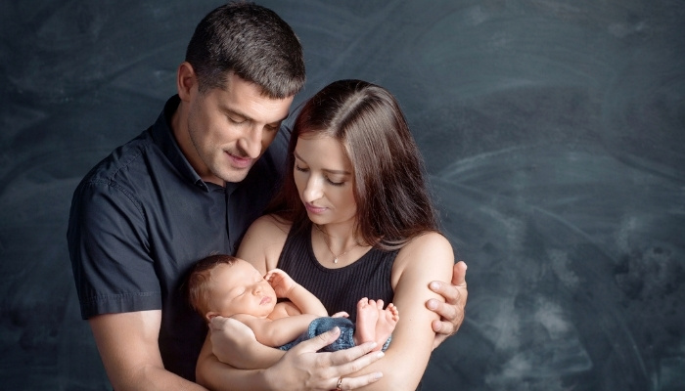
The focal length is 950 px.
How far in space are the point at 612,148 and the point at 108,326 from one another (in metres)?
2.30

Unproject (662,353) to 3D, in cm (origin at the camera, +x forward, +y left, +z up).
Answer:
(412, -139, -69)

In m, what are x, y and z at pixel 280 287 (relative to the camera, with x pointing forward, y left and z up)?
(2.88, 0.19, -0.28)

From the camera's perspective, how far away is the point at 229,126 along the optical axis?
289 cm

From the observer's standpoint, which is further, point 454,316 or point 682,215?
point 682,215

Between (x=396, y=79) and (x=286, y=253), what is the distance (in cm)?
133

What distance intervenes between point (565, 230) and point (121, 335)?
6.87 feet

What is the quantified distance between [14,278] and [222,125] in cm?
189

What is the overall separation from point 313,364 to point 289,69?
3.02 ft

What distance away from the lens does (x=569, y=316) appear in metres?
4.12

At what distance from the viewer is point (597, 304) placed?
4.11m

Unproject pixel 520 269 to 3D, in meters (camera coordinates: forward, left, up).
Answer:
(4.13, -0.77, -0.32)

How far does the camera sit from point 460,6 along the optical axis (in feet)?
13.3

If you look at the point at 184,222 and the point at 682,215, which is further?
the point at 682,215

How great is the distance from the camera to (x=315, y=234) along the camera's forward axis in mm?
3041

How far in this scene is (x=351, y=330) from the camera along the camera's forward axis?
2.62 meters

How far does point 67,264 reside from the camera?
4.29 metres

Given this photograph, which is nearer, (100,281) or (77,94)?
(100,281)

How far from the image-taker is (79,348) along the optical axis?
4328 millimetres

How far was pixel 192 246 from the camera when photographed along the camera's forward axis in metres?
3.00

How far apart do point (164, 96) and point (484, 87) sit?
4.60 ft
